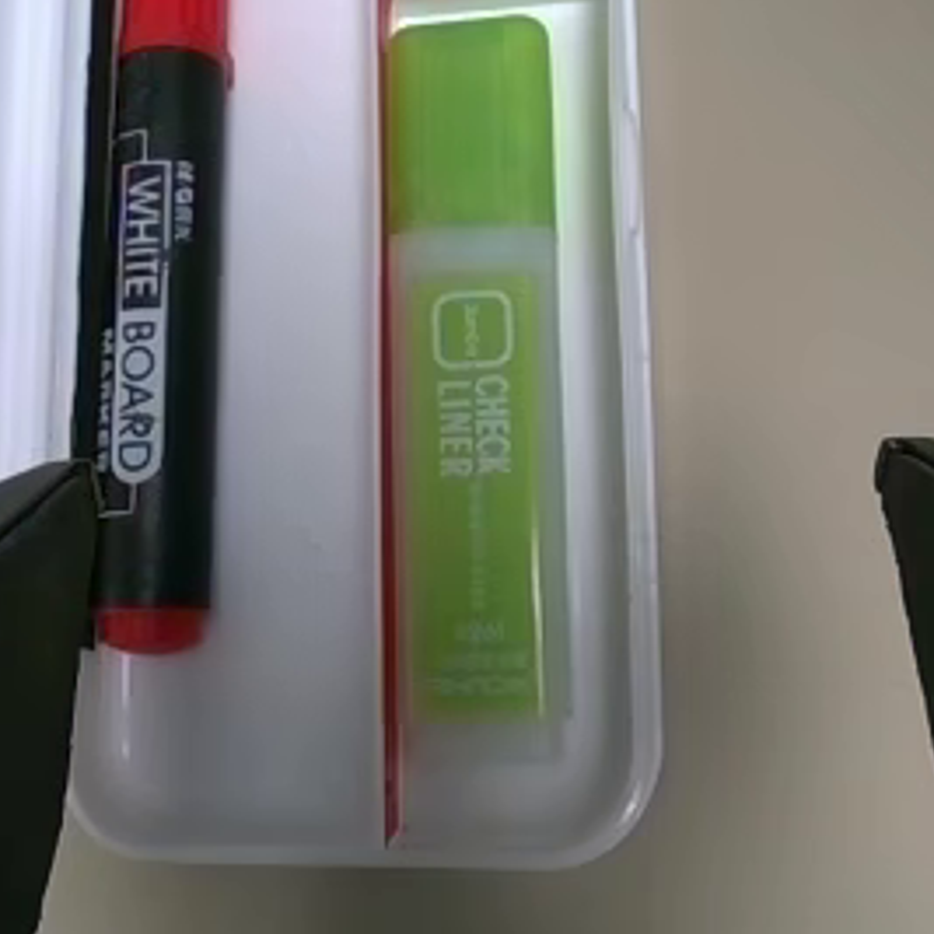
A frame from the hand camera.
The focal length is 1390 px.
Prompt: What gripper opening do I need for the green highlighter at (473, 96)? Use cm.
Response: 2.4 cm.

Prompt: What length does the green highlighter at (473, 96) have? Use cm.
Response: 11.1 cm.

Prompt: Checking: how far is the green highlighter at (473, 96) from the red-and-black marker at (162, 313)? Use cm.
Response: 5.8 cm.

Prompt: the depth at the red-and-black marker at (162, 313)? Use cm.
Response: 20.7 cm.

